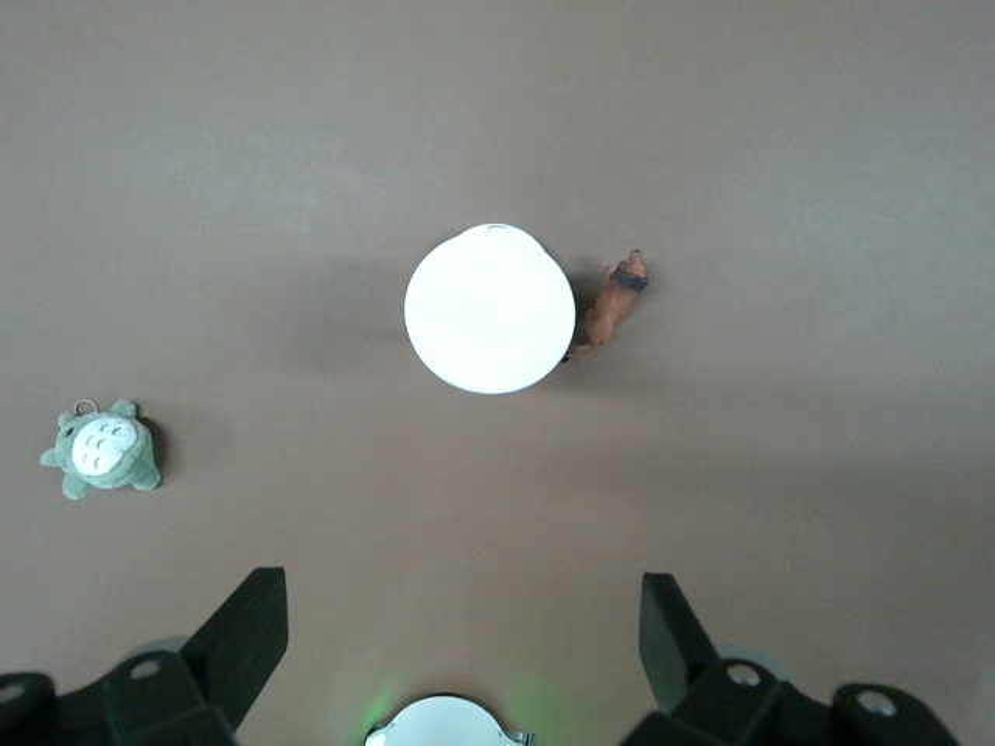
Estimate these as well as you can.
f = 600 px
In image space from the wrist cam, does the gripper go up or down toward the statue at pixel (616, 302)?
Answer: up
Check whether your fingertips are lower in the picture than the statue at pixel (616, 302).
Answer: yes
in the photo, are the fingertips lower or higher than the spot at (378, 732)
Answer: higher
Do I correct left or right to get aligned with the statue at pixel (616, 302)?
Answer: right
